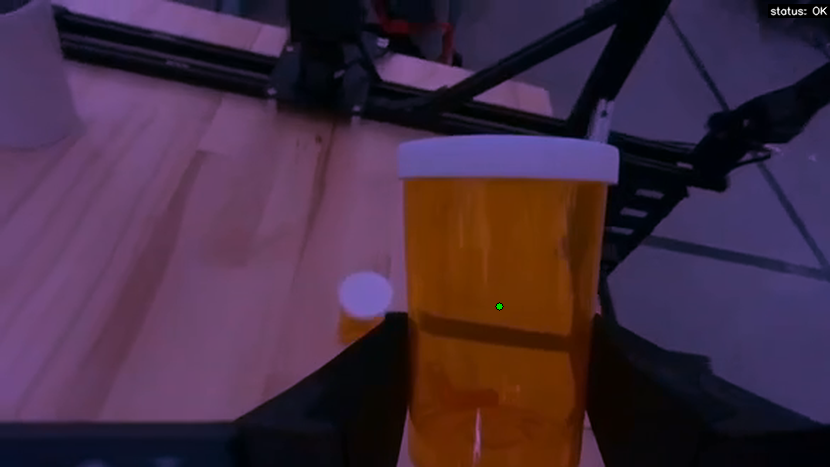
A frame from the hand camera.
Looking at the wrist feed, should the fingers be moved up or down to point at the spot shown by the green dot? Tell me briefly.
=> Go up to aim at the spot shown by the green dot.
